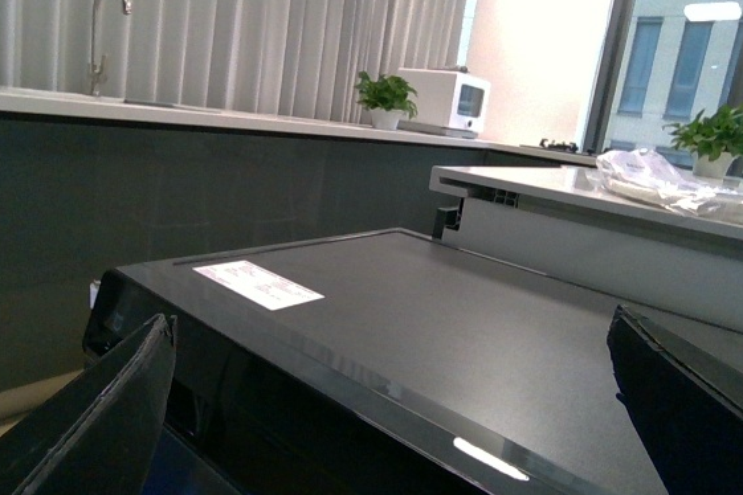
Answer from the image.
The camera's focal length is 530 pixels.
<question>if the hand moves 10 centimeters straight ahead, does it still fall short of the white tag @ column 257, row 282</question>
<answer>Yes</answer>
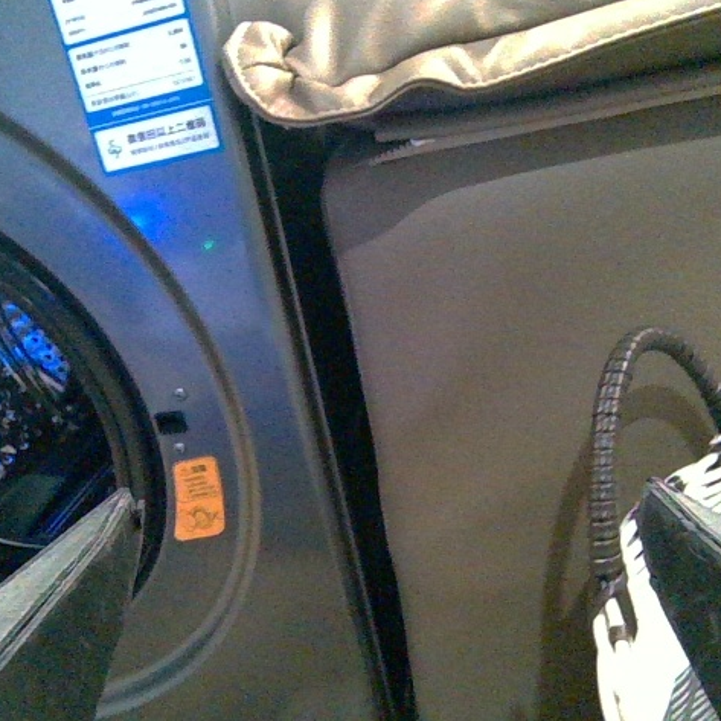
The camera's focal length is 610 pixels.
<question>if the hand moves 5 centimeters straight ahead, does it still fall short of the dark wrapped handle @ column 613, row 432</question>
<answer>Yes</answer>
